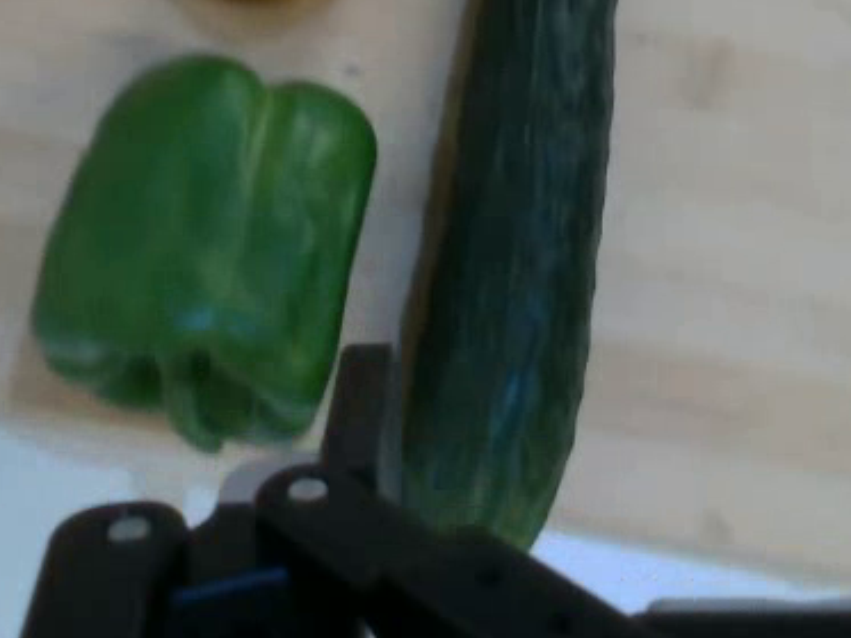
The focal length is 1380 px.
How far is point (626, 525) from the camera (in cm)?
34.5
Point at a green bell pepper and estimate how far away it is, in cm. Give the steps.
Pixel: (201, 244)
Opposite edges: (162, 404), (253, 75)
Apparent size = √((253 − 162)² + (404 − 75)²) = 341 px
True size ≈ 7.7 cm
Depth = focal length × true size / apparent size = 1380 × 7.7 / 341 = 31.2 cm
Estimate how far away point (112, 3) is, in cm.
38.2
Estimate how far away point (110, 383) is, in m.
0.316
